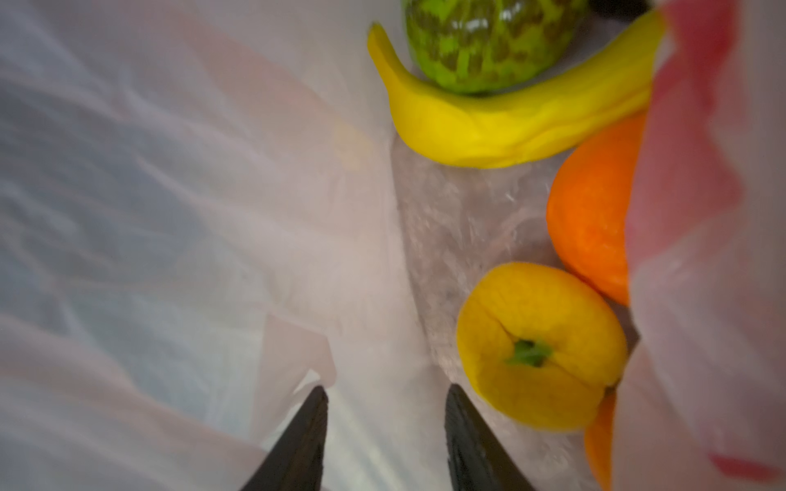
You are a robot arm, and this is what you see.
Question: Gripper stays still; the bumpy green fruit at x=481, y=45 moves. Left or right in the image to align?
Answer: left

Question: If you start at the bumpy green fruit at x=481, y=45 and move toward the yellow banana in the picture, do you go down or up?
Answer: down

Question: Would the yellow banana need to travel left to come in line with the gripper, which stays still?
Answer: Yes

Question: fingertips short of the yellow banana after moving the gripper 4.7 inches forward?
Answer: No

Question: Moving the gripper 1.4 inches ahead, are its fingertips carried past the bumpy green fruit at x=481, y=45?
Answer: No

